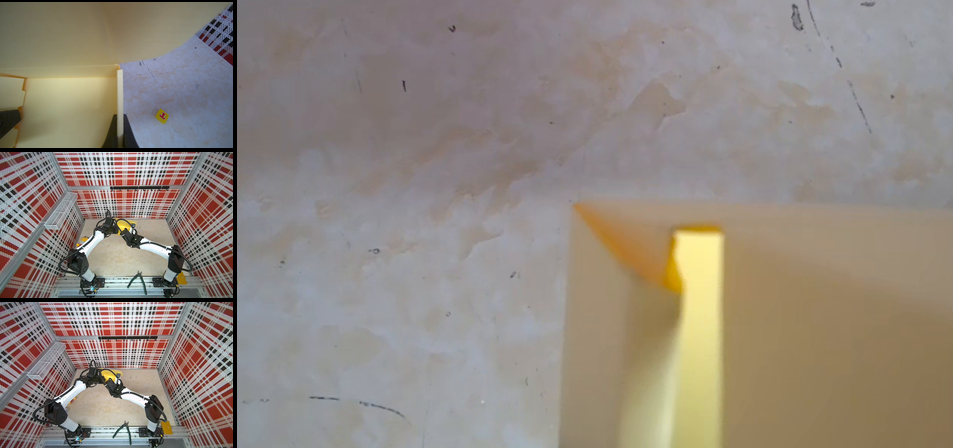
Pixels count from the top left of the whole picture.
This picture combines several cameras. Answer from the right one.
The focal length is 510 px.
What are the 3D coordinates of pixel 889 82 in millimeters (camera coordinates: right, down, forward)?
(236, -106, 411)

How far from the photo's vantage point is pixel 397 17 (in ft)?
1.045

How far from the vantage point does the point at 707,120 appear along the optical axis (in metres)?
0.361

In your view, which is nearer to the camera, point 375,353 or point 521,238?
point 375,353

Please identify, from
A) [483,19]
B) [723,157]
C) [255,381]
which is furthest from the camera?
[723,157]

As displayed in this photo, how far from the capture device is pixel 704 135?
35.8cm

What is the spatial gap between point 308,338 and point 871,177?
384mm

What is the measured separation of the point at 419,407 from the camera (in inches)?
11.06

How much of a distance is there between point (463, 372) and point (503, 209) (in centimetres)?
8.9

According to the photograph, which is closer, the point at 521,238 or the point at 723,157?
the point at 521,238

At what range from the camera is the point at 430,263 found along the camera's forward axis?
0.296 m

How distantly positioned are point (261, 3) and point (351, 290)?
0.557 feet

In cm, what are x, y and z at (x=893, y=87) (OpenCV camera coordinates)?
(23.9, -10.3, 41.1)

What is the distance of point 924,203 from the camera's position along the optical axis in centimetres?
39.5

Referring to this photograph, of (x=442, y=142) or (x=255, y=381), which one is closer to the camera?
(x=255, y=381)

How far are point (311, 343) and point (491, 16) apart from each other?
0.211 meters

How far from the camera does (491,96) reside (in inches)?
12.76

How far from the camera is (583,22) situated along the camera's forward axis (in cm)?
35.2

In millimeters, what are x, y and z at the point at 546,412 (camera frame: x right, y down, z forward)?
(-28, 97, 295)

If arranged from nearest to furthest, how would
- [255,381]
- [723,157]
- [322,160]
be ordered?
[255,381] < [322,160] < [723,157]

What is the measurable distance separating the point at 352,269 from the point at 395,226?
0.031 meters

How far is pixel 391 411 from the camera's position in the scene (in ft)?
0.909

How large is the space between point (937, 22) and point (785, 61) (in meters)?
0.166
